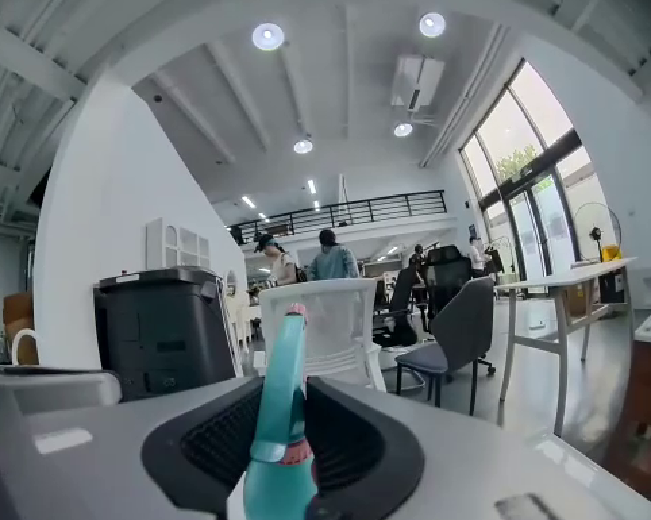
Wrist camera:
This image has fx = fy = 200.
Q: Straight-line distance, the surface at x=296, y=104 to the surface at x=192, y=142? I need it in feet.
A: 6.1 ft
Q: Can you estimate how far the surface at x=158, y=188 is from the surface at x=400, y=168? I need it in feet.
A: 12.3 ft
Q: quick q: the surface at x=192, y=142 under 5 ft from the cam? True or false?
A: False
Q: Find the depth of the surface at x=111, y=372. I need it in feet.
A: 1.0 ft
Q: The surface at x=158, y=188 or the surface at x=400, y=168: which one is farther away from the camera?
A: The surface at x=400, y=168
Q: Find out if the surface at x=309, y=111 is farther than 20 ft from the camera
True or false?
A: False
